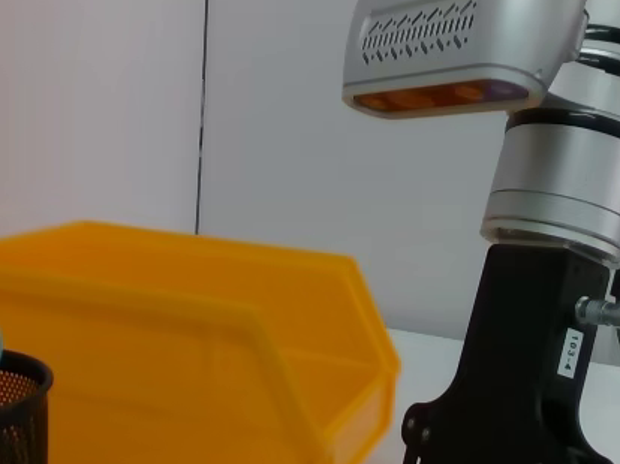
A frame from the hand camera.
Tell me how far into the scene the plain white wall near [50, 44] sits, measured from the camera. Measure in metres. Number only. 0.655
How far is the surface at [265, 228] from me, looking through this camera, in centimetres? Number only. 88.7
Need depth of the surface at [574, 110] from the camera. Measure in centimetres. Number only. 31.1
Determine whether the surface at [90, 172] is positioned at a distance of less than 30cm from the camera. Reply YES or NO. NO
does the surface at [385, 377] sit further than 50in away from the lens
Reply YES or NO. NO
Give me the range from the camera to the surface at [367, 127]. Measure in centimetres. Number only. 84.1
